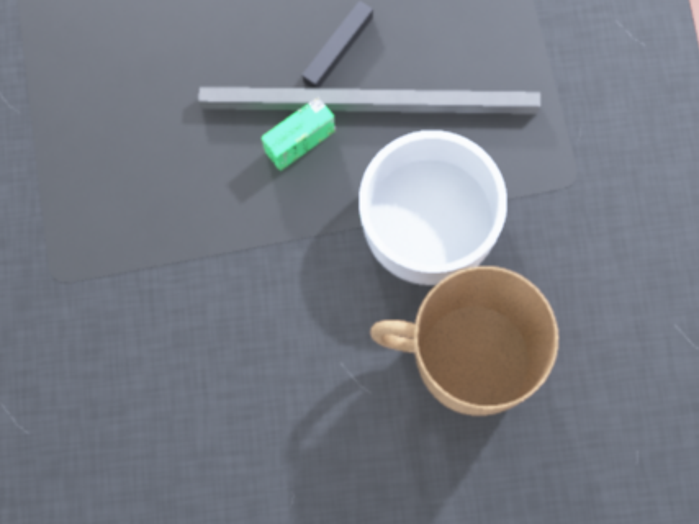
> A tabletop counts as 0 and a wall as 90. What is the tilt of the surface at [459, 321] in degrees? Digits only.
0
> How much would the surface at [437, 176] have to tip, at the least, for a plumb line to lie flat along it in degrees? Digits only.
90
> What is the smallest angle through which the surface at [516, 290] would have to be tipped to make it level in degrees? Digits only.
88
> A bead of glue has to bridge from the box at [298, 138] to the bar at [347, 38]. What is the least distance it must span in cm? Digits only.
1.9
